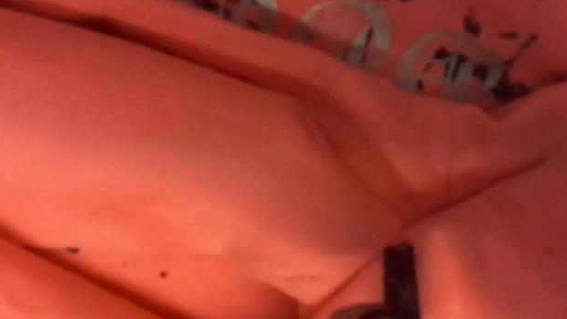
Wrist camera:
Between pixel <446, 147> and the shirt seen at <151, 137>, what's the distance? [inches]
About 2.6 in apart.
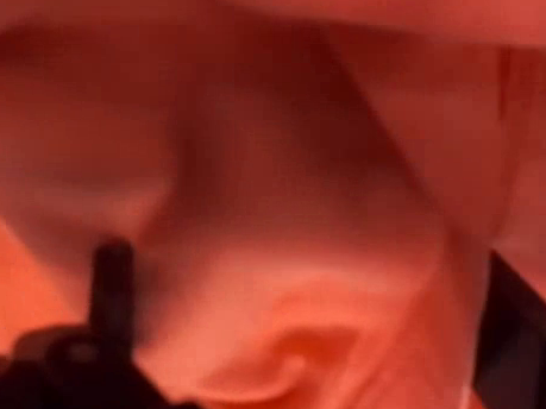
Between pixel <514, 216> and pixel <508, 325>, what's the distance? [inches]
About 0.8 in apart.
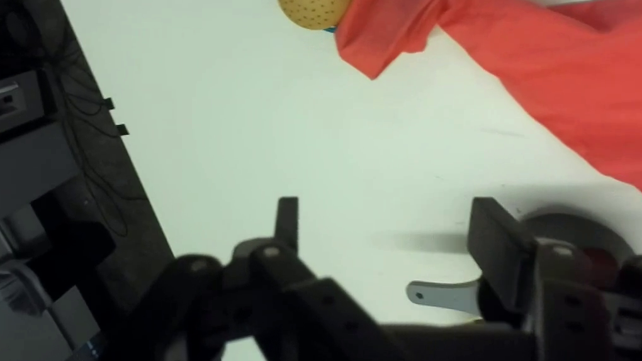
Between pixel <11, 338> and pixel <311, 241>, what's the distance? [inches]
About 129.8 in apart.
